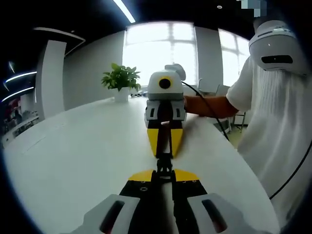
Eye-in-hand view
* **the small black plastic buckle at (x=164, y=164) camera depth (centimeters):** 13.7
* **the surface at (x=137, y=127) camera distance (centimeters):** 28.6
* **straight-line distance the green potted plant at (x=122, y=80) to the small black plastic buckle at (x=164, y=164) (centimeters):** 80.1
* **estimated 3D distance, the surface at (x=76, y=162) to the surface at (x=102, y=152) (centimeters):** 5.8
